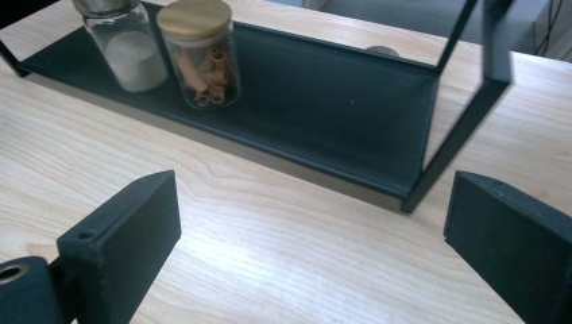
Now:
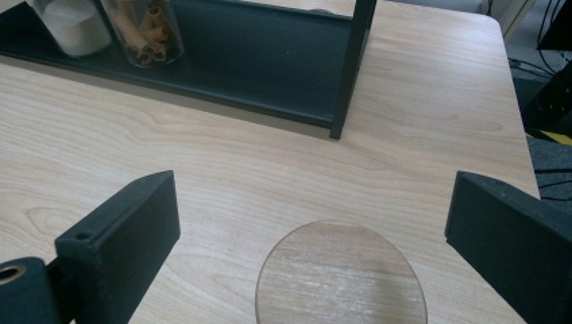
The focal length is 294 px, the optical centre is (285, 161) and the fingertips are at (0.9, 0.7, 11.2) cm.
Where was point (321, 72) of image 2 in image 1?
[391, 129]
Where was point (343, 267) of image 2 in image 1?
out of view
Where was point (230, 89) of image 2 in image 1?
[291, 144]
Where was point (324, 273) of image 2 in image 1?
out of view
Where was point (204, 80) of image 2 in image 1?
[263, 129]
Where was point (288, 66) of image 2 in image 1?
[353, 119]
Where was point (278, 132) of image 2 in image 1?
[343, 199]
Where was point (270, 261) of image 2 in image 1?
out of view
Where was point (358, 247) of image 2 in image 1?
out of view
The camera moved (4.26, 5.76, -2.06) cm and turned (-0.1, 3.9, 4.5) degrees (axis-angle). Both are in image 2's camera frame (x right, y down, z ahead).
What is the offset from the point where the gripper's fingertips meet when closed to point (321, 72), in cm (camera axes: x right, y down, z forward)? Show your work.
In image 1: (391, 129)
Lens distortion: small
Without the rotation = (391, 129) rotated by (0.1, -3.9, -4.5) degrees = (366, 122)
Disparity in y = 122 - 72 = 50 px
Pixels from centre = 122 - 161 = -39 px
Depth = (focal length * move down - pixels from centre * move ahead) / disparity = (294 * 5.76 - (-39) * (-2.06)) / 50 = (1693.44 - 80.34) / 50 = 1613.1 / 50 = 32.3 cm
Right of the camera = (x - centre x) * depth / focal length = (321 - 285) * 32.3 / 294 = 4.0 cm
Down from the camera = (y - centre y) * depth / focal length = (72 - 161) * 32.3 / 294 = -9.8 cm
From the fingertips = (right, down, depth) - fingertips = (4.0, -9.8, 32.3) - (0.9, 0.7, 11.2) = (3.1, -10.5, 21.1) cm
Would closing now pinch that exact spot? no
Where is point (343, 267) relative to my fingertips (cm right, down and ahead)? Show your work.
In image 1: out of view, so can't triangulate
Estimated depth ≈ 12.3 cm
Right of the camera = (x - centre x) * depth / focal length = (343 - 285) * 12.3 / 294 = 2.4 cm
Down from the camera = (y - centre y) * depth / focal length = (267 - 161) * 12.3 / 294 = 4.4 cm
From the fingertips = (right, down, depth) - fingertips = (2.4, 4.4, 12.3) - (0.9, 0.7, 11.2) = (1.5, 3.7, 1.1) cm
Would closing now pinch that exact spot? no
